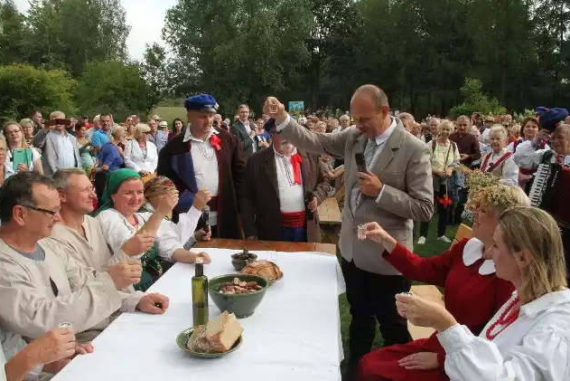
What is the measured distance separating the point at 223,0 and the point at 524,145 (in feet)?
89.2

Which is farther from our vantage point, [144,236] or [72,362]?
[144,236]

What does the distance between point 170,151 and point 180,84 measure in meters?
28.6

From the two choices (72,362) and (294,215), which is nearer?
(72,362)

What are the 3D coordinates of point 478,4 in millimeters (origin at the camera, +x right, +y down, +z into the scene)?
(12618, -12149, 29758)

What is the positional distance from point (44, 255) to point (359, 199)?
6.06 feet

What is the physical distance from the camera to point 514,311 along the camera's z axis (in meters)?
1.77

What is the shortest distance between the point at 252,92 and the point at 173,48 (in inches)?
242

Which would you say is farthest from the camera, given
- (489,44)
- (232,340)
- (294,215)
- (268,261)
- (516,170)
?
(489,44)

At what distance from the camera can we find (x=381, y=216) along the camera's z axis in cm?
293

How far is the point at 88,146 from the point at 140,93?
22.5 m

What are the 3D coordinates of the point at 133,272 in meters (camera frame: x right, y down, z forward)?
(-0.70, 0.38, 2.10)

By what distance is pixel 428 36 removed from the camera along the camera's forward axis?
3322cm

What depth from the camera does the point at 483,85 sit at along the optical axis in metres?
29.9

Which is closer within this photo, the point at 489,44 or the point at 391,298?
the point at 391,298

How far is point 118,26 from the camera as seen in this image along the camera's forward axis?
3574cm

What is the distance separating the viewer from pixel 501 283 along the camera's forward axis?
213 centimetres

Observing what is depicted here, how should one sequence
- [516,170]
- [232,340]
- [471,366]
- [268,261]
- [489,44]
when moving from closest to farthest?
[471,366], [232,340], [268,261], [516,170], [489,44]

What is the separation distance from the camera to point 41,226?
2020 mm

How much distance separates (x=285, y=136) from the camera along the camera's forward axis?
3258mm

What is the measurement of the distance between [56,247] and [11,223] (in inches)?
13.8

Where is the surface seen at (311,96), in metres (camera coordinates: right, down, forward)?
(2.14, -7.69, 37.29)

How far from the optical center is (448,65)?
32.0 metres
